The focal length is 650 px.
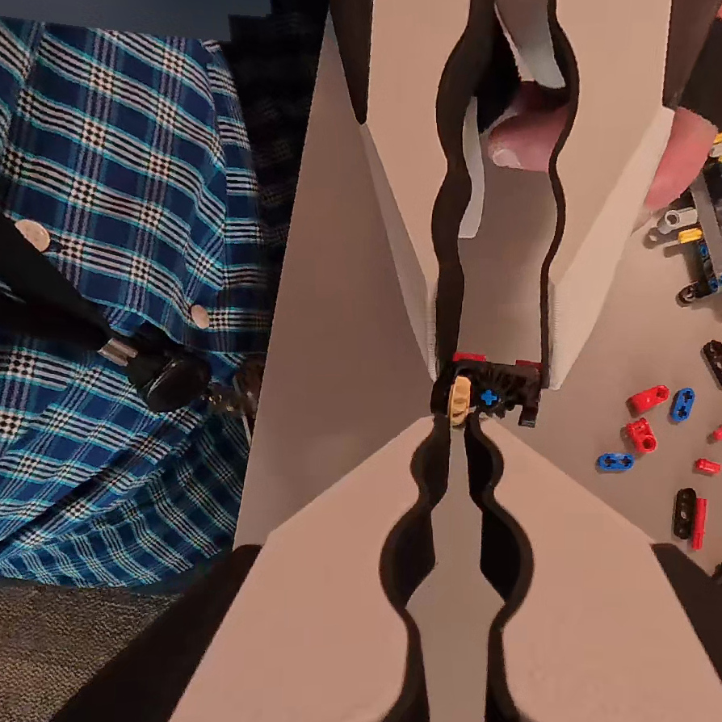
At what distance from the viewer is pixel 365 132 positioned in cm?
17.4

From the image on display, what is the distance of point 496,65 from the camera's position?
203 mm

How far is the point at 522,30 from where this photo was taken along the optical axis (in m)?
0.20

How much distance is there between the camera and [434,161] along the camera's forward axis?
16.4 cm

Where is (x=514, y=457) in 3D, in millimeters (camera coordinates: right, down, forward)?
(28, 17, 111)

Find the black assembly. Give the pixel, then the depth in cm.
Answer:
(501,390), 15.2 cm

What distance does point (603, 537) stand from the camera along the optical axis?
8.8 cm

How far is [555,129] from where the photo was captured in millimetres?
222

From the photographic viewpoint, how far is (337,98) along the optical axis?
319 mm

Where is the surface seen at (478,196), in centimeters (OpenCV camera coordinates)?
(3.9, -4.9, 21.2)

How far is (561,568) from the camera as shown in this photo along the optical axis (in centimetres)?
8.3
